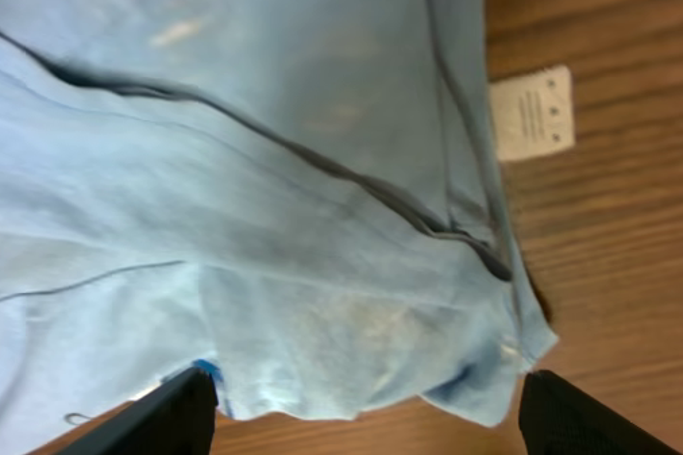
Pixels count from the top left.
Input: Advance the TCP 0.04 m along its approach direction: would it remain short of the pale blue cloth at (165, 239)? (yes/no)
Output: Yes.
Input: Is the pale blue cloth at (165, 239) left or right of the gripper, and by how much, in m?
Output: 0.076 m left.
